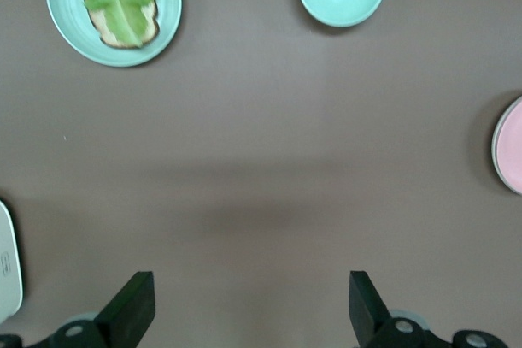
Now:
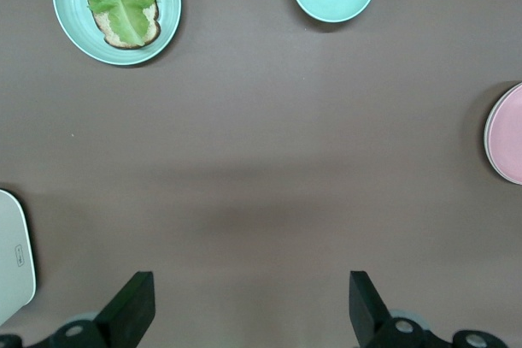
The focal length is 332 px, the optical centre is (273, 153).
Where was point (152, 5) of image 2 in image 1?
[151, 3]
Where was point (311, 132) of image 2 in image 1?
[314, 138]
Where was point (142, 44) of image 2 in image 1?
[139, 43]
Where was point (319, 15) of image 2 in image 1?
[325, 18]
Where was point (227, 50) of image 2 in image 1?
[229, 52]
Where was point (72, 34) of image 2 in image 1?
[66, 32]
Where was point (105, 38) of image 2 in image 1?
[101, 37]
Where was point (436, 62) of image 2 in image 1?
[444, 69]
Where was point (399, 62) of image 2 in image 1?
[406, 68]
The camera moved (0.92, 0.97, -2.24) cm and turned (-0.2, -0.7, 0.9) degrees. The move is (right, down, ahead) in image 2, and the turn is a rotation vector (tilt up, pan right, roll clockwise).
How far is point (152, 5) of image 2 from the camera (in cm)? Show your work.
Match in image 1: (151, 3)
Lens distortion: small
Without the rotation = (151, 3) rotated by (0.2, 0.7, -0.9) degrees = (153, 4)
Parallax in x = 153 − 152 = 1 px, too small to triangulate
Depth ≈ 53.6 cm
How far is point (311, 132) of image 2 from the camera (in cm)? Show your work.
Match in image 1: (314, 138)
Lens distortion: small
Without the rotation = (314, 138) rotated by (0.2, 0.7, -0.9) degrees = (318, 136)
Parallax in x = 318 − 311 = 7 px, too small to triangulate
Depth ≈ 59.9 cm
